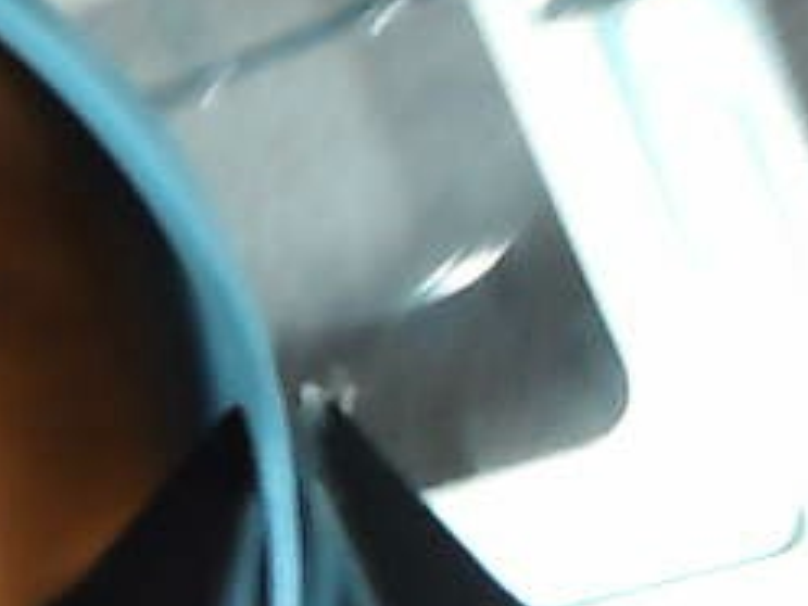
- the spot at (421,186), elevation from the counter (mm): 0
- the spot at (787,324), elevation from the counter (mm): 45
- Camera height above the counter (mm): 240
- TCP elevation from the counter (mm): 123
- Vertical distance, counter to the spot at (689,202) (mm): 43
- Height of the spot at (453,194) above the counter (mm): 0
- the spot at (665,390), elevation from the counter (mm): 44
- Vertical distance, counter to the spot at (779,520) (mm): 46
